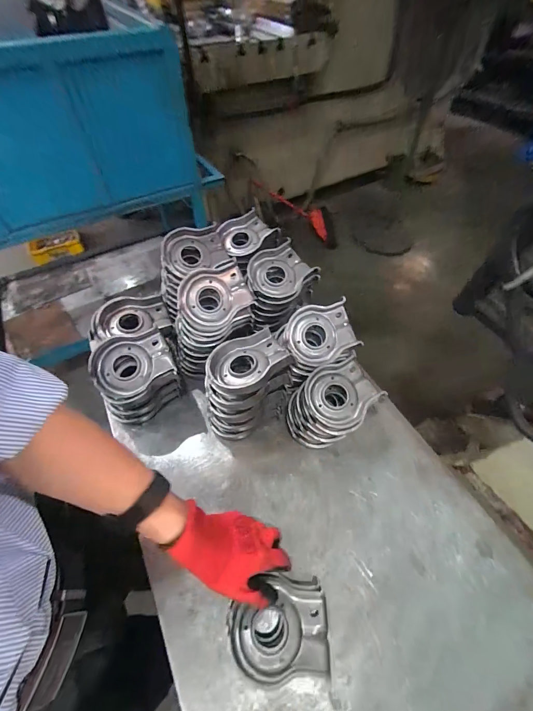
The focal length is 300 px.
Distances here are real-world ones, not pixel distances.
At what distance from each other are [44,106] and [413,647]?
1.46 metres

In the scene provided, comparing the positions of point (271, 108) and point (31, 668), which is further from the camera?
point (271, 108)

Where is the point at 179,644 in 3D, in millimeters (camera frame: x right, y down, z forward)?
(-114, 375, 395)

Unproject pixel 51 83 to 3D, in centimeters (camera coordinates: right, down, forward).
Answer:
(-58.9, -74.4, 83.3)

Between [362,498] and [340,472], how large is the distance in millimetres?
54

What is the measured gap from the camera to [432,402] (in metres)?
1.43

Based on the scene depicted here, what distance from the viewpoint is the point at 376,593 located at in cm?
43.7

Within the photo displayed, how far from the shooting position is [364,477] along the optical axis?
537 millimetres

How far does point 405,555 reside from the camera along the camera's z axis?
46.1cm

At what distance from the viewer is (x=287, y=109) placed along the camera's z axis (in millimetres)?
1957

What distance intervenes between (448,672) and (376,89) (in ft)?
8.88

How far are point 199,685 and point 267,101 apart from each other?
2406mm

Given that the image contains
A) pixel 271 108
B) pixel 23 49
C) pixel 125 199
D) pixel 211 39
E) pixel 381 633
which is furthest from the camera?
pixel 271 108

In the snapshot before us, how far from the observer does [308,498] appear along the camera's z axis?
0.51 m

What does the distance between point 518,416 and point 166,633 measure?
0.52 meters

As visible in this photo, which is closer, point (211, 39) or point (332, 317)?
point (332, 317)

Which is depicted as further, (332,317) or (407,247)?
(407,247)

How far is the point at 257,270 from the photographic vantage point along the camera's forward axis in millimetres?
601

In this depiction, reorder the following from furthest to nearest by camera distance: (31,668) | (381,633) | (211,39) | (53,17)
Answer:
(211,39) > (53,17) > (381,633) > (31,668)

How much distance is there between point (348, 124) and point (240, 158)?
3.082 ft

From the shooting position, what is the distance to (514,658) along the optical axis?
1.278 ft

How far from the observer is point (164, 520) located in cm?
32.1

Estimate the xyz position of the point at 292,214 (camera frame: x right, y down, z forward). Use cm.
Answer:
(18.8, -103.0, 222.5)
